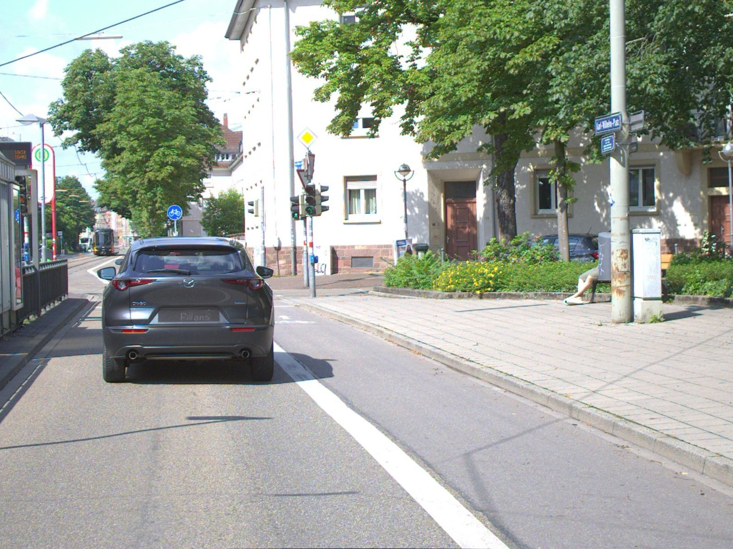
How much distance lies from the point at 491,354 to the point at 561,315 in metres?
6.54

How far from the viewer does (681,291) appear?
26887 millimetres

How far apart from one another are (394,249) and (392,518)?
46229 mm

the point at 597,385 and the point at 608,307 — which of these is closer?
the point at 597,385

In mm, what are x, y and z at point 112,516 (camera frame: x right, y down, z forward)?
(-1395, 1326, 8623)

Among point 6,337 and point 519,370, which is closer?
point 519,370

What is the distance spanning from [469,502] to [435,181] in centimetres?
4538

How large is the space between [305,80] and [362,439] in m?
44.4

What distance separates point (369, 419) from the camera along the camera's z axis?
13260 mm

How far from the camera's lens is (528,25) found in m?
34.4

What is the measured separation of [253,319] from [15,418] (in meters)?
3.08

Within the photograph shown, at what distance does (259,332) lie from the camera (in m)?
15.5

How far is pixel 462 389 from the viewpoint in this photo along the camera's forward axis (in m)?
16.0

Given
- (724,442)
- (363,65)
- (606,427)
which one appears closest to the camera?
(724,442)

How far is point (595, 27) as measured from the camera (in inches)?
1209

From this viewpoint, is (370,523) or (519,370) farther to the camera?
(519,370)

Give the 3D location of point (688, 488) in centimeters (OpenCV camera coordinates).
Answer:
(199, 131, 972)

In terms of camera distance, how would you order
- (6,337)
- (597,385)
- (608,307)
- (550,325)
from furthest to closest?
(608,307) > (550,325) > (6,337) > (597,385)

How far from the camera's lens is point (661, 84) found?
85.1ft

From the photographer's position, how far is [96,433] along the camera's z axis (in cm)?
1242

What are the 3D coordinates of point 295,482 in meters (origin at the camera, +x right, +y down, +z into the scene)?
(-0.45, 1.32, 9.99)

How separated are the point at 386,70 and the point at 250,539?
39.2 meters

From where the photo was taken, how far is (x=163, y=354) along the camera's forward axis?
1548 cm
